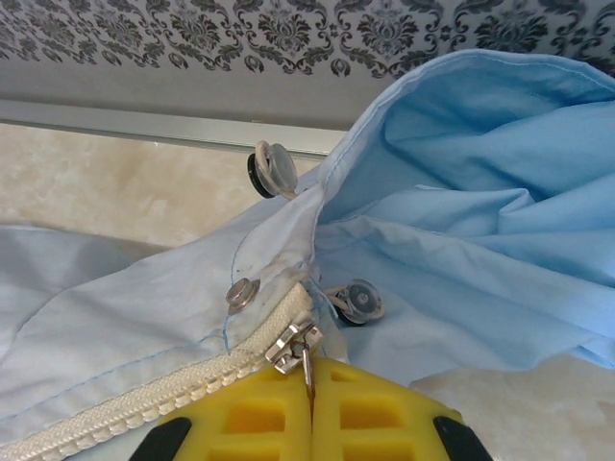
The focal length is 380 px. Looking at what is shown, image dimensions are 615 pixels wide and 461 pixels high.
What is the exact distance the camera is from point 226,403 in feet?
0.226

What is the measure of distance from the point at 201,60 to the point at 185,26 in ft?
0.092

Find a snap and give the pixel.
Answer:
[241,293]

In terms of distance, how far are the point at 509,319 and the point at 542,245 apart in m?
0.039

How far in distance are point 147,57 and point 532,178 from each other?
0.265 metres

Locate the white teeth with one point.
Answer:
(145, 401)

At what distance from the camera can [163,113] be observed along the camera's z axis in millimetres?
340

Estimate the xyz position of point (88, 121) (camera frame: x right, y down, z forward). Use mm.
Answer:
(-198, -103, 339)

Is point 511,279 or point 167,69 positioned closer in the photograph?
point 511,279

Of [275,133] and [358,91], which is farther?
[275,133]

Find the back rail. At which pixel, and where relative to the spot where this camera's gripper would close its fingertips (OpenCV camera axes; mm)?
[145,126], offset (-141, -129, 231)

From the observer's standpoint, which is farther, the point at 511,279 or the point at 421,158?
the point at 421,158

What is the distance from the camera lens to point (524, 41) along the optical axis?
18.5 centimetres

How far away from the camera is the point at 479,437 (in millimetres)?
194

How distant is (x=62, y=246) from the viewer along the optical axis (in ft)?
0.935

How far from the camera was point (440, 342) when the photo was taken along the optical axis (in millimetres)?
189

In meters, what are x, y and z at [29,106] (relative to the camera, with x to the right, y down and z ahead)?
(-0.273, -0.126, 0.366)

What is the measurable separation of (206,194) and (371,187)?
127 mm

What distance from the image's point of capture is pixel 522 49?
189mm

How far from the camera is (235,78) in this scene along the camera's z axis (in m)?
0.270

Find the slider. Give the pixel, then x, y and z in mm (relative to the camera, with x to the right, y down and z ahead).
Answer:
(293,347), at (-3, 25, 84)
